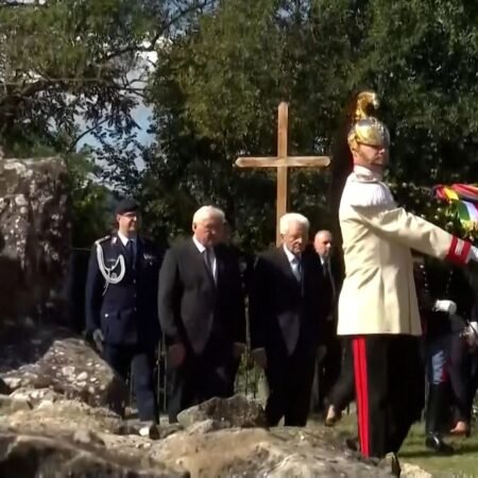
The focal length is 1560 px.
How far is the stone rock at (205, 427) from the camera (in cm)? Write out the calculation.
Edges: (185, 431), (227, 421)
Physical span ≈ 20.1 cm
Span in pixels = √((227 - 185)² + (431 - 421)²) = 43 px
Depth = focal length · physical span / span in pixels = 1560 · 20.1 / 43 = 729.2 cm
